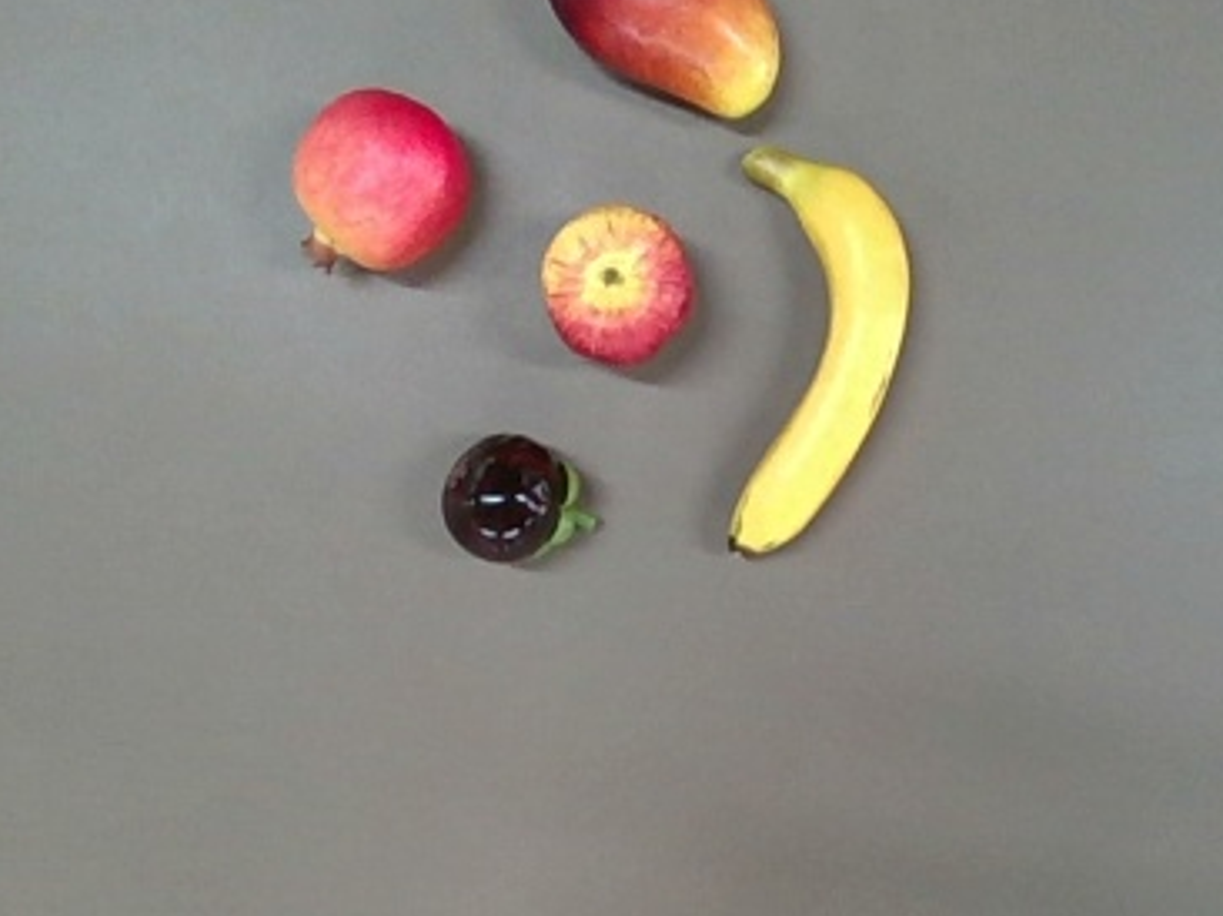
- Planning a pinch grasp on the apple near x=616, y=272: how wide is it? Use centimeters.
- Roughly 6.7 cm.
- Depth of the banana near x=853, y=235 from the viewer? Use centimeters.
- Roughly 59.1 cm.
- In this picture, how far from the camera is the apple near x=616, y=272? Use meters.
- Roughly 0.574 m.
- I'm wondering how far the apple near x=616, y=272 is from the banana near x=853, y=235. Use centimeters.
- Roughly 11.2 cm.
